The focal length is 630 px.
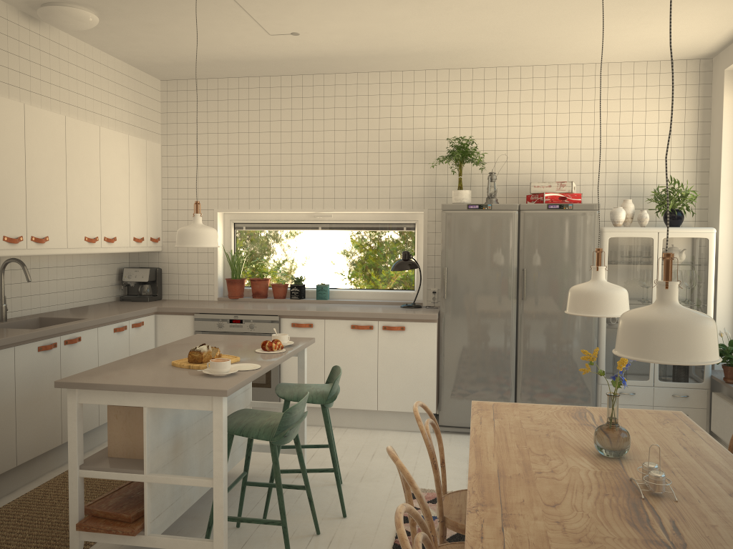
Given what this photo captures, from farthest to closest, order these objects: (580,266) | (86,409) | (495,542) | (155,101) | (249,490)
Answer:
(155,101)
(580,266)
(86,409)
(249,490)
(495,542)

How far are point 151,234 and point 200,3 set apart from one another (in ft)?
7.66

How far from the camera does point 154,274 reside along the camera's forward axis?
5.61 metres

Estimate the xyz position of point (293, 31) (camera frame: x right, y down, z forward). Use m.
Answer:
(-0.49, -1.62, 4.31)

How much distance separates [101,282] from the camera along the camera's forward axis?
212 inches

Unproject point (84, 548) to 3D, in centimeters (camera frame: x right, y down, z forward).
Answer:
(-134, 133, 303)

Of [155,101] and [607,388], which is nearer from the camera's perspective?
[607,388]

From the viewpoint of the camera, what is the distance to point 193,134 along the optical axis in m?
5.65

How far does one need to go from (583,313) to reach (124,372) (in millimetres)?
2030

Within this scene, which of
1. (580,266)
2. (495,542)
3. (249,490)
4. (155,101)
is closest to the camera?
(495,542)

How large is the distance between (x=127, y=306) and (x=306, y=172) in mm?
1850

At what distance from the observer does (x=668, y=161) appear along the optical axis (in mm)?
4969

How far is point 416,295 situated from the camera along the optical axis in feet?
17.2

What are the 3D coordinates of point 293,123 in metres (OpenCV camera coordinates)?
(-0.63, -1.27, 5.48)

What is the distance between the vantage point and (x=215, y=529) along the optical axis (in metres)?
2.69

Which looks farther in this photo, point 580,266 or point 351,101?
point 351,101

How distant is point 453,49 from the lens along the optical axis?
4.70 metres

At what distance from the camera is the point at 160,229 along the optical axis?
570 cm

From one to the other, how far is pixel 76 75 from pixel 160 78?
1.17 metres

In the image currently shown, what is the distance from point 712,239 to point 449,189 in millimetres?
1976

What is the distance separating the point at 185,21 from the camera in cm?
413

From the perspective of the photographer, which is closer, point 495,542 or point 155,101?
point 495,542

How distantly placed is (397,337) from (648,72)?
9.37ft
